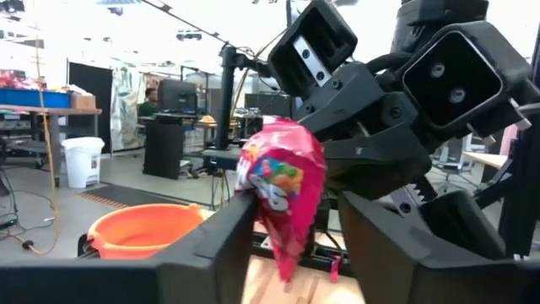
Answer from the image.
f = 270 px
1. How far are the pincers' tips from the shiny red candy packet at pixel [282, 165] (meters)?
0.019m
